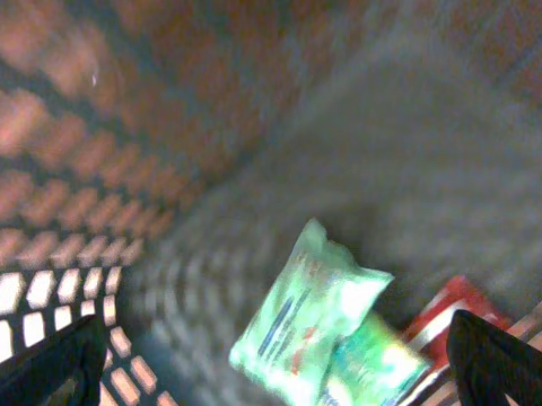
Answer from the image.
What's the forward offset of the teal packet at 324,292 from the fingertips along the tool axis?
approximately 138 millimetres
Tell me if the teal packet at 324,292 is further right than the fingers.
yes
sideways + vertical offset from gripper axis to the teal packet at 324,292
right by 33 millimetres; down by 102 millimetres
